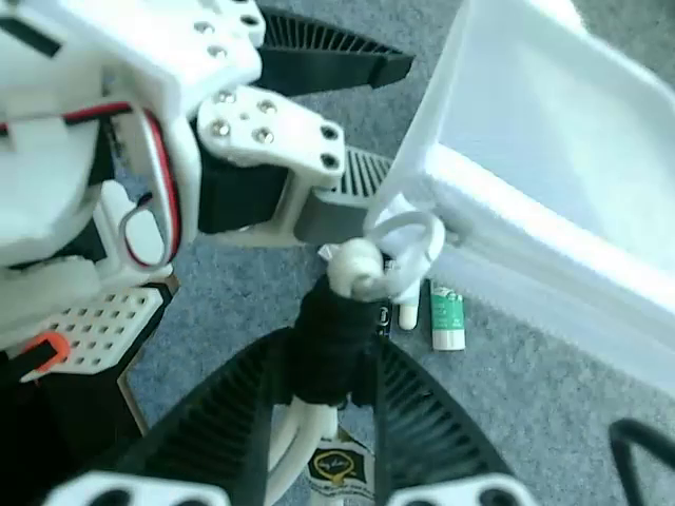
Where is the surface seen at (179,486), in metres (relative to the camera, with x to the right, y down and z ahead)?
(-0.025, 0.035, 0.072)

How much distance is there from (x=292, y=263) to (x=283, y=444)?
183 mm

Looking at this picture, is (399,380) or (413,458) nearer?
(413,458)

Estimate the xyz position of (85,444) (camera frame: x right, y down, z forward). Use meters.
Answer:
(-0.154, 0.111, 0.278)

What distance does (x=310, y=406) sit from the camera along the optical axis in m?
0.122

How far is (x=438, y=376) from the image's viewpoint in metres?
0.301

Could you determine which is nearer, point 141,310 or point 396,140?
point 141,310

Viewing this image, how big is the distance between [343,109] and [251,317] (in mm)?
149

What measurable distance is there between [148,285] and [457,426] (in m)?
0.247

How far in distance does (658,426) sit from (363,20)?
1.095ft

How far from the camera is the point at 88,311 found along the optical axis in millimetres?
271

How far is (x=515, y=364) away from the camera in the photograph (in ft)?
1.006

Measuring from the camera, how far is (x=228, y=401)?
0.323 feet

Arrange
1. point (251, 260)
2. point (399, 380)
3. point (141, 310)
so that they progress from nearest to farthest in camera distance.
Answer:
1. point (399, 380)
2. point (141, 310)
3. point (251, 260)

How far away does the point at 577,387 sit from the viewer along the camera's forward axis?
0.308m

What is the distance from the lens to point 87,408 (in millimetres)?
280

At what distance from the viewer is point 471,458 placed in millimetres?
84

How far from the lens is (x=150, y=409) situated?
0.935 ft

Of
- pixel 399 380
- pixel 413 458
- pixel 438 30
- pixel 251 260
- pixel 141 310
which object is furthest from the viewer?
pixel 438 30

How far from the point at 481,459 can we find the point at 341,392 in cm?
4.4

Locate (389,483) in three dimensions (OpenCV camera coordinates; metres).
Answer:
(0.007, 0.038, 0.078)

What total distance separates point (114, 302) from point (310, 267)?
0.115m
